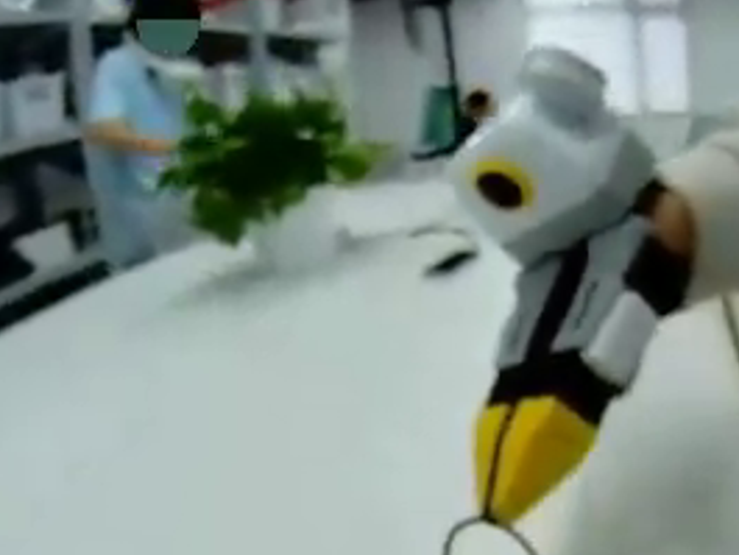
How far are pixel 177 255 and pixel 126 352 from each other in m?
0.73

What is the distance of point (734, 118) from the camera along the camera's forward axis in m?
0.28

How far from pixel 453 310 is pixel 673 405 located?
0.30 meters

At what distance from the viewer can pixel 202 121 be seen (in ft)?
2.96

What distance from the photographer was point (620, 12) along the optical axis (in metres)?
4.40

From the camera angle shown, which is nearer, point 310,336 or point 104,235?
point 310,336

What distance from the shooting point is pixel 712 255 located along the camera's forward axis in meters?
0.25

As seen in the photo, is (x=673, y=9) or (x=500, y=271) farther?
(x=673, y=9)

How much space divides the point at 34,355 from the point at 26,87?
1.81 m

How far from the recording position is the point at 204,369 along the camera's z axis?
1.928 ft

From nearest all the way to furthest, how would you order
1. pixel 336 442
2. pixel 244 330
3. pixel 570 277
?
pixel 570 277
pixel 336 442
pixel 244 330

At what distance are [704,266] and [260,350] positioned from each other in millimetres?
461

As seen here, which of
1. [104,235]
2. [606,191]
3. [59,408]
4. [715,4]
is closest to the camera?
[606,191]

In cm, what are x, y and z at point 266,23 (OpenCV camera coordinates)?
(-72.0, -168.0, 363.6)

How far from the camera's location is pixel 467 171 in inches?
9.87

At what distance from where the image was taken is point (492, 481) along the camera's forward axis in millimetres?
207

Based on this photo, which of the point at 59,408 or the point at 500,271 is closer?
the point at 59,408

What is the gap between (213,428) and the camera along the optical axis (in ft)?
1.48

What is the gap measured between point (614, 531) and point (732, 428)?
0.428 ft

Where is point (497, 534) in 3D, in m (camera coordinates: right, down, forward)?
(0.063, 0.128, 0.273)

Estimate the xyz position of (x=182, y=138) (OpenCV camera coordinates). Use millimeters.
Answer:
(-304, -230, 911)

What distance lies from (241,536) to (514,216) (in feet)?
0.74

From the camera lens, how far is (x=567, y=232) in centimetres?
24.7
